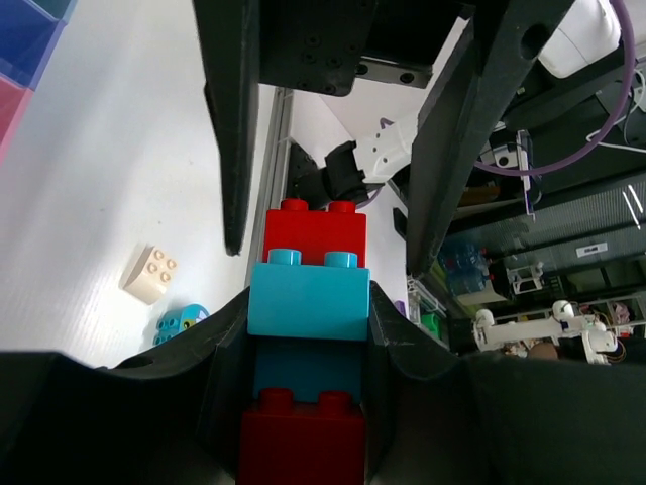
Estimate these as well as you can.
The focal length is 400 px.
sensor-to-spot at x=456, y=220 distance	4415mm
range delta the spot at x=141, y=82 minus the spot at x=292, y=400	349mm
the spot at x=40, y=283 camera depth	312mm
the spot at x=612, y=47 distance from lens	350mm
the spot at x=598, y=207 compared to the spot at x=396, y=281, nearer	The spot at x=396, y=281
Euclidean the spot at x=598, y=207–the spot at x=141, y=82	4557mm
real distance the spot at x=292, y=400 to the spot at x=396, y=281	871mm
